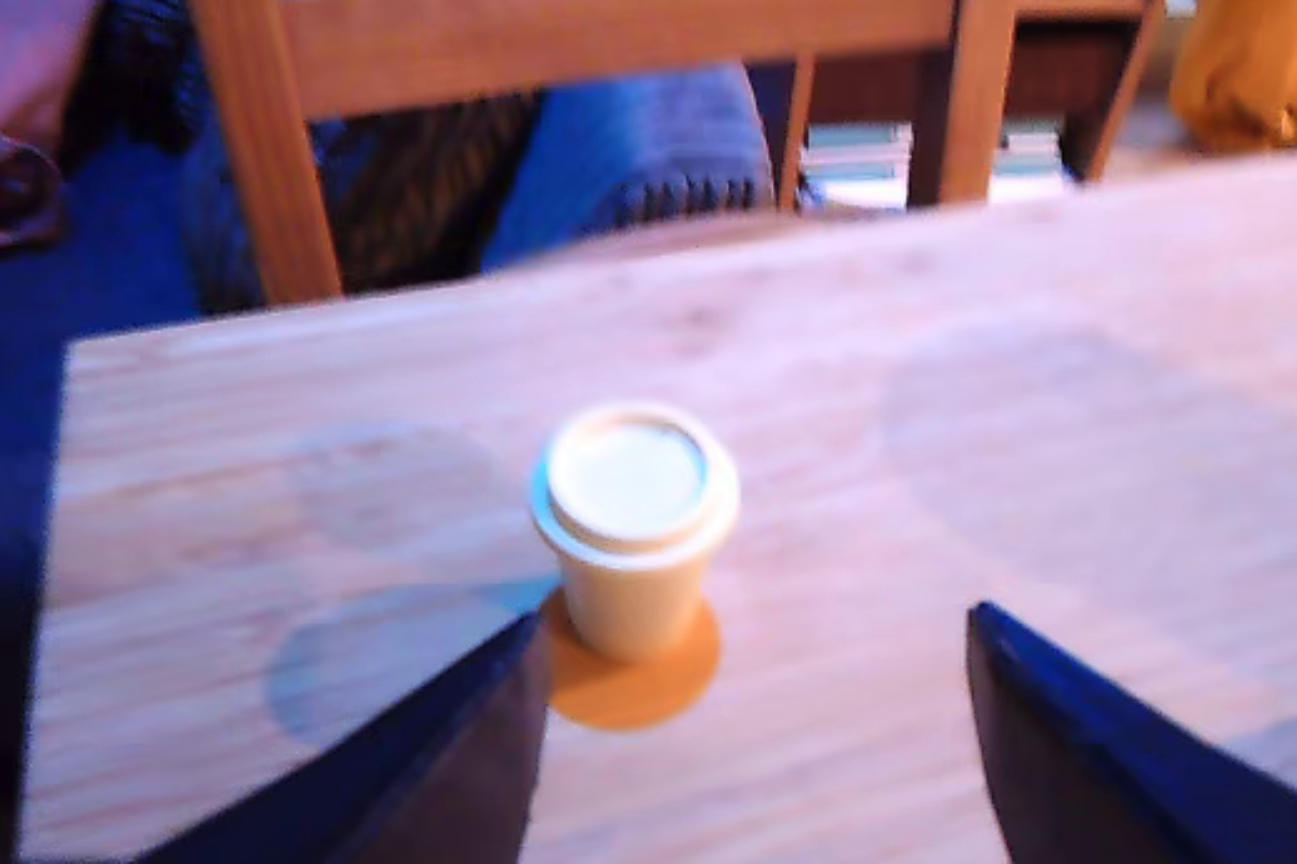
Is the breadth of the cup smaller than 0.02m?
nope
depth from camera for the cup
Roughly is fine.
0.20m
